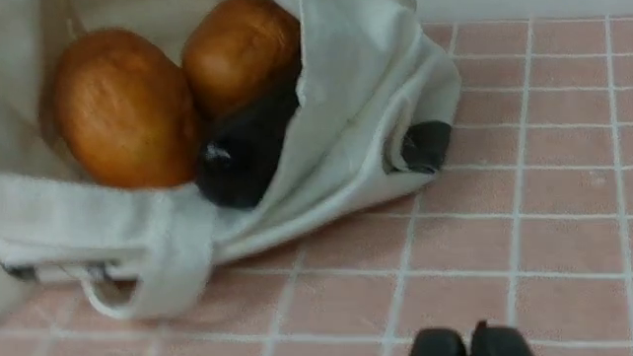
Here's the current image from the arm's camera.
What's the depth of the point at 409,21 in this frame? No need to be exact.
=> 44cm.
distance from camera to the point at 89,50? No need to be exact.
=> 44cm.
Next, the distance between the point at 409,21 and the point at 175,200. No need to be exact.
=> 15cm.
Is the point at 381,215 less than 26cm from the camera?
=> No.
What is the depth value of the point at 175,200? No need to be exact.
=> 40cm.
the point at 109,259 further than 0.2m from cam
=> Yes.
